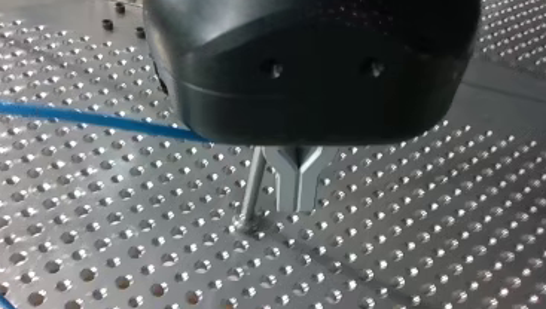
Q: Estimate the camera's range to the thin steel post seen at 253,180. Answer in inches. No need to be exact.
A: 10
Q: What's the depth of the spot at pixel 125,297 in this frame? Answer in inches. No need to be exact.
A: 10
Q: If you stretched a string from the spot at pixel 125,297 straight to the thin steel post seen at 253,180, how long would it be? Answer in inches. No need to be exact.
A: 4
